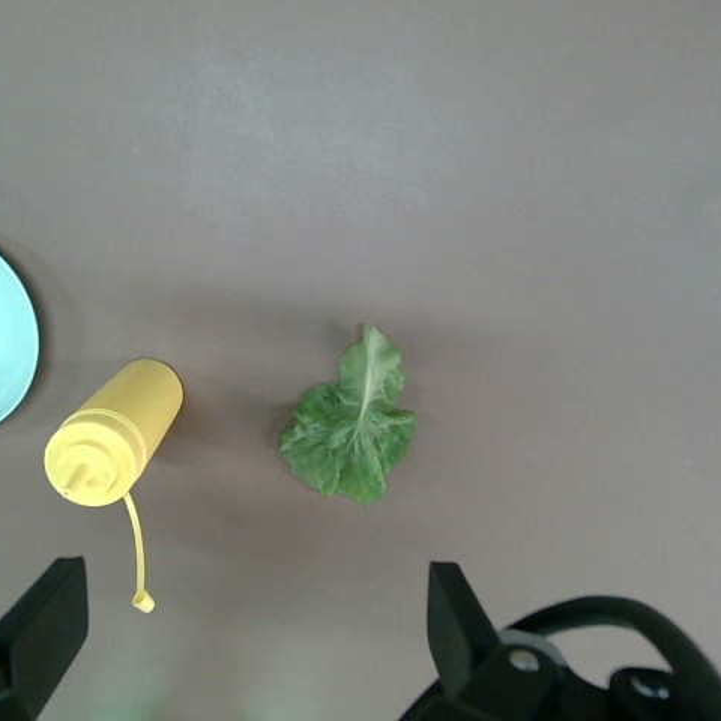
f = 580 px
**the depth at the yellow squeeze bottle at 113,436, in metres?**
0.376 metres.

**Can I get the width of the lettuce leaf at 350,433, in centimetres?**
10.8 centimetres.

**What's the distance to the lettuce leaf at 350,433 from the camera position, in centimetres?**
53.8 centimetres.

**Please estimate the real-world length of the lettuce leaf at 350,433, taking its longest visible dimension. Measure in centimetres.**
15.7 centimetres.

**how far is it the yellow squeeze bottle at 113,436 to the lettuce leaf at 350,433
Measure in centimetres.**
23.4 centimetres.

